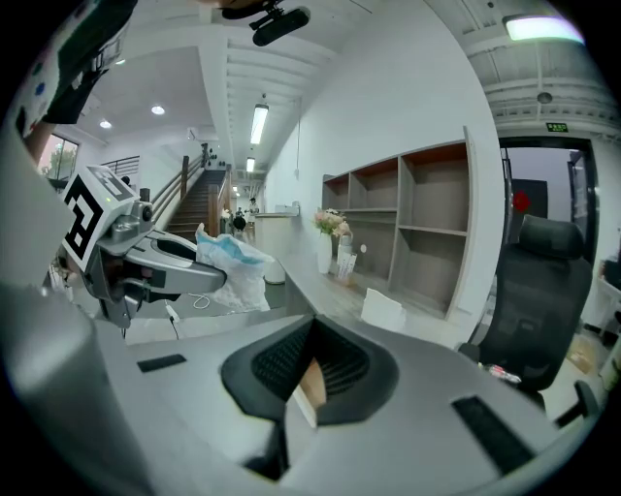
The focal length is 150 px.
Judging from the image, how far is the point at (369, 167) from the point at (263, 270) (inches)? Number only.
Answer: 27.6
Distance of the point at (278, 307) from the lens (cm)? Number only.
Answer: 113.8
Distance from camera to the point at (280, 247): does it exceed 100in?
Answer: no
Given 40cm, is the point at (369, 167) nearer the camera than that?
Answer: no
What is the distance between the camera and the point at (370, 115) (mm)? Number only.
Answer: 690
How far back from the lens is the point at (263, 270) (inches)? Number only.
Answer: 6.0
